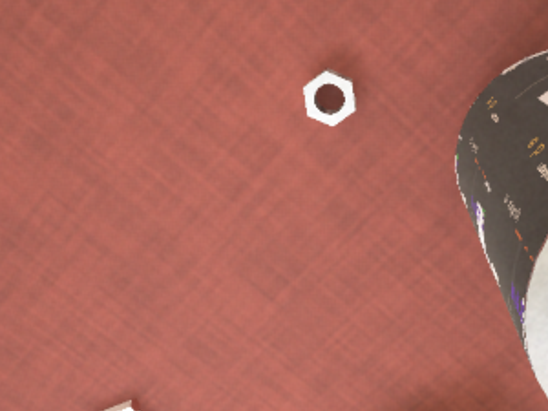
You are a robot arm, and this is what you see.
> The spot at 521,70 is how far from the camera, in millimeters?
approximately 169mm
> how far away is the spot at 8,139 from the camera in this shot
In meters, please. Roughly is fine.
approximately 0.23m
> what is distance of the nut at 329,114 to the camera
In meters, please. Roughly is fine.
approximately 0.19m
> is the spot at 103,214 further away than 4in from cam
yep
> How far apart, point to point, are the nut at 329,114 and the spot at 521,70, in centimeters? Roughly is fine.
approximately 6cm
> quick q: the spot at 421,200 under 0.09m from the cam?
nope
